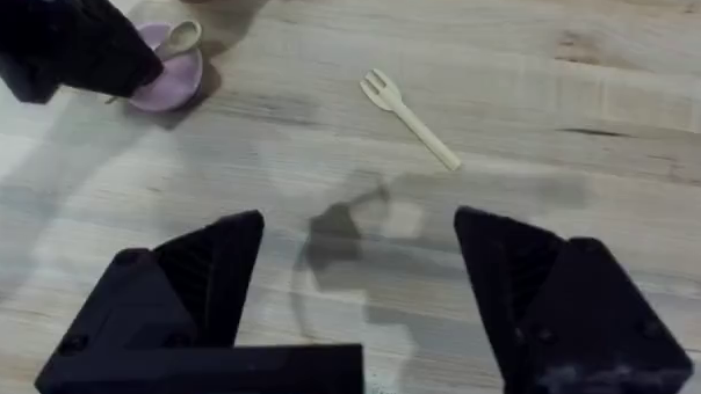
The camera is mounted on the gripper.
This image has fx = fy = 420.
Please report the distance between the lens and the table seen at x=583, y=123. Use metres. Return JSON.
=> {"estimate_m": 0.360}
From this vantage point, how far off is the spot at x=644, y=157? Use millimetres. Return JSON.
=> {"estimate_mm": 358}
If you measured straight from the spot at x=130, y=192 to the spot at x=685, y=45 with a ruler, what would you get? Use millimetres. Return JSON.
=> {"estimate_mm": 500}
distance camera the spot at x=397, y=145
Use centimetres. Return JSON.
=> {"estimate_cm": 36.9}
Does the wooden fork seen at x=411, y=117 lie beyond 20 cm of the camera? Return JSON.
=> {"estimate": true}
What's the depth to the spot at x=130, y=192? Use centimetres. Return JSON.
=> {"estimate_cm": 38.3}
